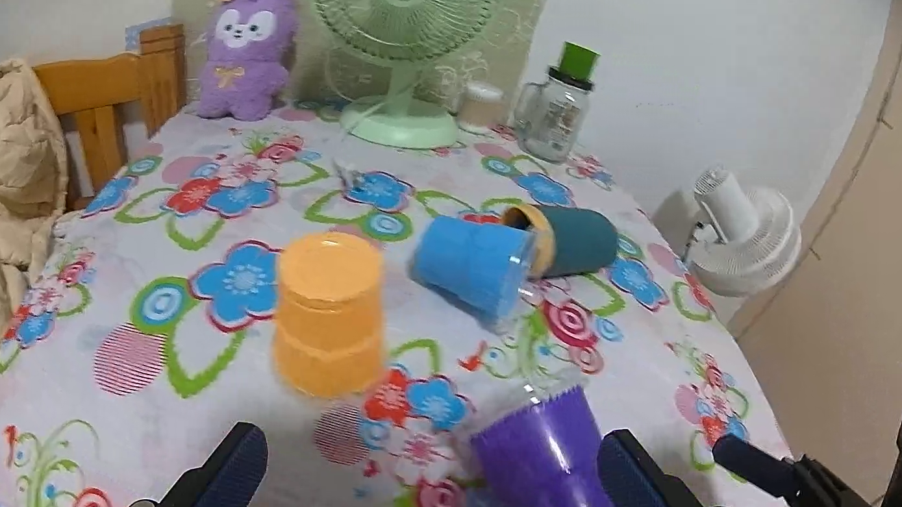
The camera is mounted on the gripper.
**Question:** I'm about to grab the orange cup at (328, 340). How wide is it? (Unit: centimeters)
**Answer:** About 5.5 centimeters.

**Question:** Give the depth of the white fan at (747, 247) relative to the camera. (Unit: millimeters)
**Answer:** Approximately 613 millimeters.

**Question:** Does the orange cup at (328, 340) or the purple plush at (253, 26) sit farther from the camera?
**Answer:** The purple plush is deeper.

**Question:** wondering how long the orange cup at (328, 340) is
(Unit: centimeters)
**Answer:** Maybe 9.0 centimeters.

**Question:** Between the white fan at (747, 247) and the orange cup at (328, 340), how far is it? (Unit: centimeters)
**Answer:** 82.9 centimeters or so.

